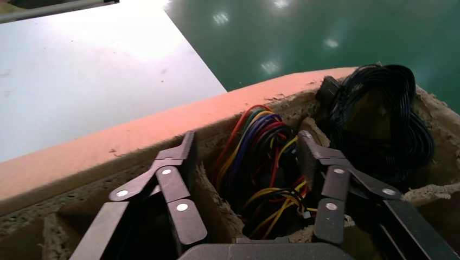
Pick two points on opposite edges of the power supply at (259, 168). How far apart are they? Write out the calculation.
Actual span ≈ 7.8 cm
Opposite edges: (234, 128), (295, 223)
Apparent span = √((295 − 234)² + (223 − 128)²) = 113 px
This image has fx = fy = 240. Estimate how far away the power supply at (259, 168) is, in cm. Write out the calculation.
Distance from the camera = focal length × actual span / apparent span = 240 × 7.8 / 113 = 16.6 cm
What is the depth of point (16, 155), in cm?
43.1
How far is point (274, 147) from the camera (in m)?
0.175
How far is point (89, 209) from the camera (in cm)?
15.0
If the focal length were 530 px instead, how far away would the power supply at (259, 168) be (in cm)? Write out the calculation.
Distance from the camera = focal length × actual span / apparent span = 530 × 7.8 / 113 = 36.6 cm
